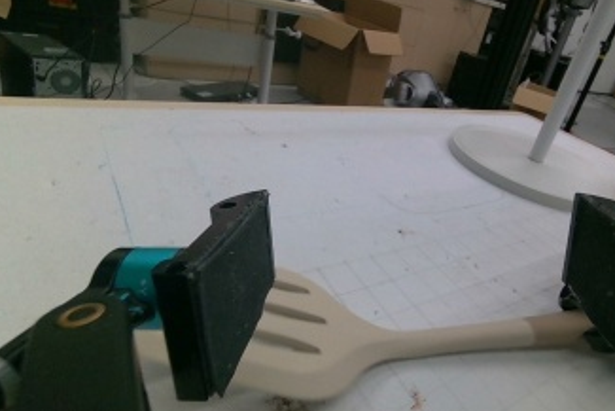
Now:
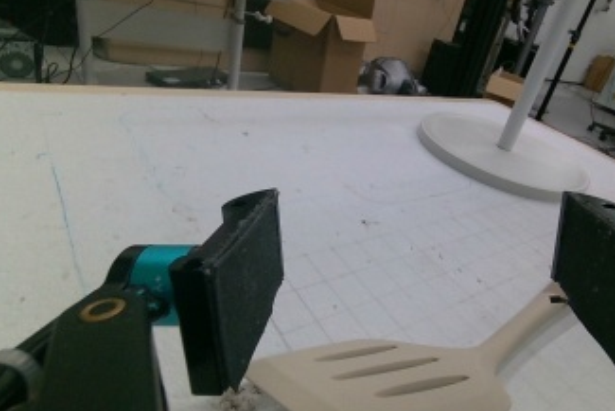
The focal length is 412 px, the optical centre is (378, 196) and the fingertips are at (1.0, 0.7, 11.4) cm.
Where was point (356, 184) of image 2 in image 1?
[391, 195]
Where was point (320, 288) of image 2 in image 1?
[361, 295]
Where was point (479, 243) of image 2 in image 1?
[514, 254]
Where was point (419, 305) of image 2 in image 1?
[456, 313]
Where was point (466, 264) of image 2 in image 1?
[501, 274]
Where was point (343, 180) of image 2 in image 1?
[378, 191]
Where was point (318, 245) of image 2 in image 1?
[358, 253]
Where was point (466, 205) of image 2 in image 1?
[499, 216]
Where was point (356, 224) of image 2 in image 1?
[393, 233]
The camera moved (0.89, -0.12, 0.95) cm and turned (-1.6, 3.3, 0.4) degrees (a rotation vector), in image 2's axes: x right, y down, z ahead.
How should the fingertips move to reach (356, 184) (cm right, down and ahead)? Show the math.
Same point in image 1: (391, 195)
Lens distortion: small
With the camera's turn undone = (391, 195) rotated by (1.6, -3.3, -0.4) degrees = (367, 183)
Parallax in x = 367 - 356 = 11 px
Pixels from centre = 367 - 378 = -11 px
Depth = (focal length * move right - pixels from centre * move ahead) / parallax = (412 * 0.89 - (-11) * 0.95) / 11 = (366.68 - (-10.45)) / 11 = 377.13 / 11 = 34.3 cm
Right of the camera = (x - centre x) * depth / focal length = (356 - 378) * 34.3 / 412 = -1.8 cm
Down from the camera = (y - centre y) * depth / focal length = (184 - 196) * 34.3 / 412 = -1.0 cm
From the fingertips = (right, down, depth) - fingertips = (-1.8, -1.0, 34.3) - (1.0, 0.7, 11.4) = (-2.8, -1.7, 22.9) cm
Between the fingers? no
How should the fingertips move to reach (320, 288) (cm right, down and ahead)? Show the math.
Same point in image 1: (361, 295)
Lens distortion: small
With the camera's turn undone = (361, 295) rotated by (1.6, -3.3, -0.4) degrees = (338, 283)
Parallax in x = 338 - 320 = 18 px
Pixels from centre = 338 - 378 = -40 px
Depth = (focal length * move right - pixels from centre * move ahead) / parallax = (412 * 0.89 - (-40) * 0.95) / 18 = (366.68 - (-38)) / 18 = 404.68 / 18 = 22.5 cm
Right of the camera = (x - centre x) * depth / focal length = (320 - 378) * 22.5 / 412 = -3.2 cm
Down from the camera = (y - centre y) * depth / focal length = (288 - 196) * 22.5 / 412 = 5.0 cm
From the fingertips = (right, down, depth) - fingertips = (-3.2, 5.0, 22.5) - (1.0, 0.7, 11.4) = (-4.2, 4.3, 11.1) cm
Between the fingers? no
